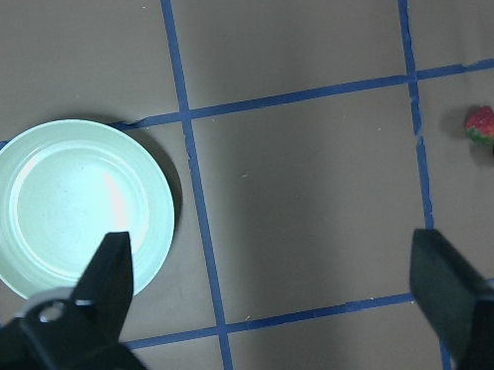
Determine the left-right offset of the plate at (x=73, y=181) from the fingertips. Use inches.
7.1 to the left

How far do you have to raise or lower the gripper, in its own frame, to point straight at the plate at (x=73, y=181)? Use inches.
3.0 down

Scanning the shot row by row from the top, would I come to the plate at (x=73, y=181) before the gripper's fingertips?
yes

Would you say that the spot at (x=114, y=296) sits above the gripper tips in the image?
no

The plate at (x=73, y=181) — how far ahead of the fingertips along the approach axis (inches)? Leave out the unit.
11.5

